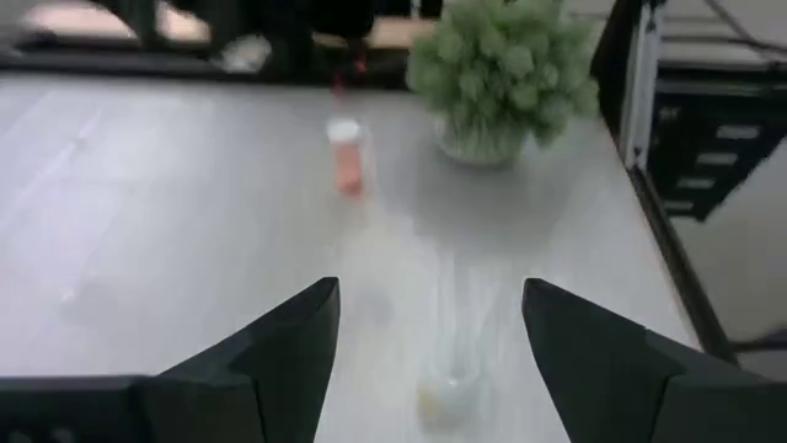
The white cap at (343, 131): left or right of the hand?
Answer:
left
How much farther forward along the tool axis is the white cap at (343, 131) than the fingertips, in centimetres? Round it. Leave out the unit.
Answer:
23
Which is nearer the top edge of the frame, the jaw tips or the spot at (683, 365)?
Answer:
The jaw tips
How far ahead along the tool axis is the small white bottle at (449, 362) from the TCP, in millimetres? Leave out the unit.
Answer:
123
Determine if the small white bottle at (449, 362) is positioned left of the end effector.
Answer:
Nope
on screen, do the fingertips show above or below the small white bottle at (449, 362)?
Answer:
Above
